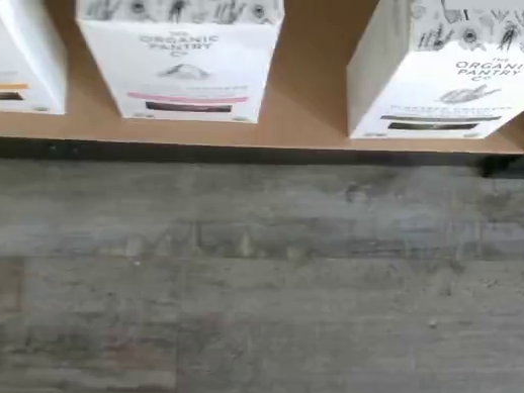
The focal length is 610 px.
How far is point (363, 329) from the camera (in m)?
0.592
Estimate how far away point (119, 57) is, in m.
0.406
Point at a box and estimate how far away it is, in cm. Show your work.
Pixel: (178, 60)
Edge pixels: (96, 61), (270, 61)
Span in pixels = 270 - 96 = 174 px
Actual span ≈ 11.8 cm
Depth = focal length × actual span / span in pixels = 610 × 11.8 / 174 = 41.4 cm
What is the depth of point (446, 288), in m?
0.601
